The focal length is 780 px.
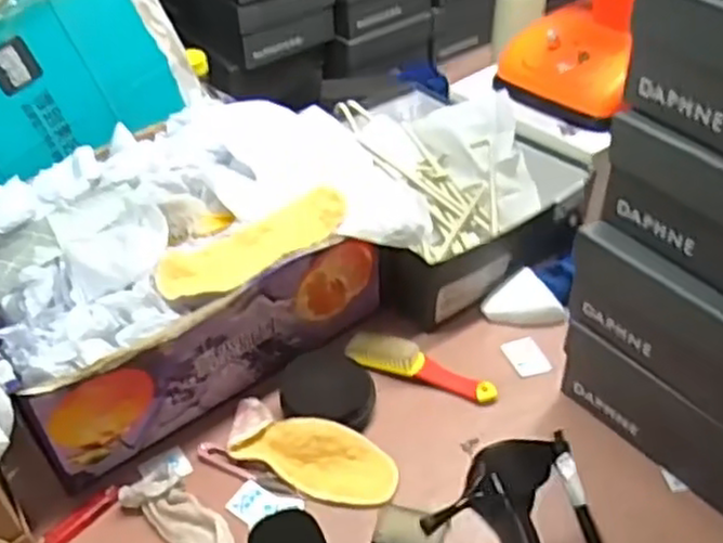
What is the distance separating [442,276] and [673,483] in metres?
0.29

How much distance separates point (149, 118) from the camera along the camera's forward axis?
2.996ft

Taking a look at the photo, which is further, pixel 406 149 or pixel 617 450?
pixel 406 149

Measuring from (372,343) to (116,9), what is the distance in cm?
46.0

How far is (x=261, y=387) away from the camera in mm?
780

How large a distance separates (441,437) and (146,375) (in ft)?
0.93

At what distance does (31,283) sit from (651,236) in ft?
1.78

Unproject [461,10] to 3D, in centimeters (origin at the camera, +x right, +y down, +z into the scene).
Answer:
(15.0, -39.8, 125.1)

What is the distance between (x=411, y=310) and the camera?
2.761 feet

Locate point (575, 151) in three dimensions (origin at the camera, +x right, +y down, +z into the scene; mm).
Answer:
(240, -134, 919)

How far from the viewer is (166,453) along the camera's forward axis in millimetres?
735

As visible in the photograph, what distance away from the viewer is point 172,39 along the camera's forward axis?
899 millimetres

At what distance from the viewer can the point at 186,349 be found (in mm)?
692

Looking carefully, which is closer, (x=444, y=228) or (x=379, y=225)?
(x=379, y=225)

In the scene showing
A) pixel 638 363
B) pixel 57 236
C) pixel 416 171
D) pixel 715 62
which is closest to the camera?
pixel 715 62

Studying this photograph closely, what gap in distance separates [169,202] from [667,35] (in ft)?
1.54

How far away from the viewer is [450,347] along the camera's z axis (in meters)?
0.84

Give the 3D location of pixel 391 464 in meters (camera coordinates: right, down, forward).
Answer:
(0.027, 0.180, 0.715)

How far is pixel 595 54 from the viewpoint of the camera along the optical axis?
912 millimetres

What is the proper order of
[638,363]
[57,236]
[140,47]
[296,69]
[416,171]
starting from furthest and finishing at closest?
[296,69] > [416,171] > [140,47] > [57,236] > [638,363]

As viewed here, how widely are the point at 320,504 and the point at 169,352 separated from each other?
193 mm

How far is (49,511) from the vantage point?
689 mm

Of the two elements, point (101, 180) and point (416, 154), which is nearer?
point (101, 180)
